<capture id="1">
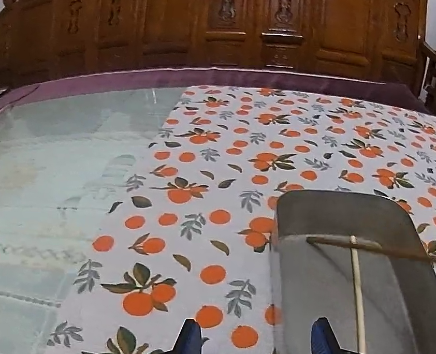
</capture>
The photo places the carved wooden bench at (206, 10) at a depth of one hundred nineteen centimetres.
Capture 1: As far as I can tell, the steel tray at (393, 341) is nineteen centimetres from the camera.
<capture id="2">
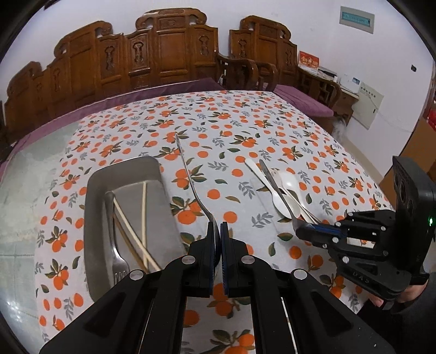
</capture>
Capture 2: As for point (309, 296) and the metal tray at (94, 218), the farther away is the metal tray at (94, 218).
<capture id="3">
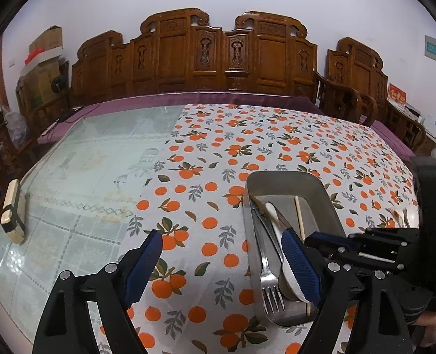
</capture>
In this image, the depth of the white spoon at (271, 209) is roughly twenty-five centimetres.
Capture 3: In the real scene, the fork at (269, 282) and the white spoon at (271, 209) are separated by eleven centimetres, point to point.
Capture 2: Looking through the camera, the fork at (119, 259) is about eighteen centimetres away.
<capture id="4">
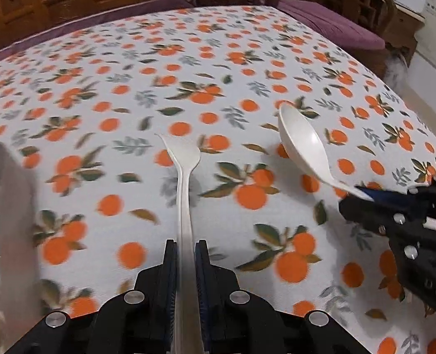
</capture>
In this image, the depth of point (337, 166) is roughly twenty-four centimetres.
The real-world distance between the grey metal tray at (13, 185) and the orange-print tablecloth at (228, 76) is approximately twenty-eight centimetres.
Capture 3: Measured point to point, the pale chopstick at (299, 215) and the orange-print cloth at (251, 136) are twenty-five centimetres apart.
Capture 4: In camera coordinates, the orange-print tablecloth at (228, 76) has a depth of thirty-two centimetres.
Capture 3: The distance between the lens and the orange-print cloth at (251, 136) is forty-four centimetres.
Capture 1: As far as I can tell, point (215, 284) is twenty-five centimetres from the camera.
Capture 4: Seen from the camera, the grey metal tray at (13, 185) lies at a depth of sixteen centimetres.
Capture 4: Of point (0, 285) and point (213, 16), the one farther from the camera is point (213, 16).
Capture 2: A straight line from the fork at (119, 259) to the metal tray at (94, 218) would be seven centimetres long.
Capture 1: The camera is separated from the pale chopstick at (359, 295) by twenty-three centimetres.
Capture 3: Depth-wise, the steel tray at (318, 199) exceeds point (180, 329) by ten centimetres.
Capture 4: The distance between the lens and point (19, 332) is nine centimetres.
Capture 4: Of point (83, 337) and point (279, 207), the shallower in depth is point (83, 337).
